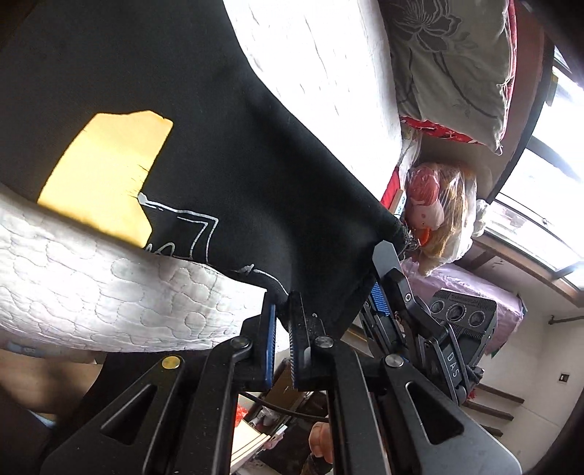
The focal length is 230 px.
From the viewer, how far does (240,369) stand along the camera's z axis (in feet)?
0.223

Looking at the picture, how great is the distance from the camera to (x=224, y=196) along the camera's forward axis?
0.123m

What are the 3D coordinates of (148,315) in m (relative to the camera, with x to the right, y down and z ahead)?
(-0.095, 0.055, 0.136)

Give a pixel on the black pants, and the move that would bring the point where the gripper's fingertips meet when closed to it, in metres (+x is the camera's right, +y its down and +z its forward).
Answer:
(226, 153), offset (-0.030, -0.083, -0.014)

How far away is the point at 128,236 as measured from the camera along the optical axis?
88 millimetres

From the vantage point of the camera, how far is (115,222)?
8.1cm

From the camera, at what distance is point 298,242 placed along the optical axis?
147 mm

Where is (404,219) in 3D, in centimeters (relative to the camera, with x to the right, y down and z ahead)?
(54.5, -9.1, 88.7)

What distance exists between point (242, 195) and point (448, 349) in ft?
0.516

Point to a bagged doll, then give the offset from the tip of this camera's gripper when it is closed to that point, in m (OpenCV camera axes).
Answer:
(434, 212), offset (0.637, -0.147, 0.639)

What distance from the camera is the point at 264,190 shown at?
13.6 cm

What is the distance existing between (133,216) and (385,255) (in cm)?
14.6

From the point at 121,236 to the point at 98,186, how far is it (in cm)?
2.7

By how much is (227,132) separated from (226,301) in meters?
0.142

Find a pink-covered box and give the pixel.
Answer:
[481,292]

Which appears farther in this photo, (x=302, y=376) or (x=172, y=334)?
(x=172, y=334)

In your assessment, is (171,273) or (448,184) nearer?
(171,273)

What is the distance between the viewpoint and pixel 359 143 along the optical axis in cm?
27.9

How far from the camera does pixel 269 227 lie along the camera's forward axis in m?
0.138

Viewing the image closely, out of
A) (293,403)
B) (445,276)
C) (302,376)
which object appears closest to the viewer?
(302,376)
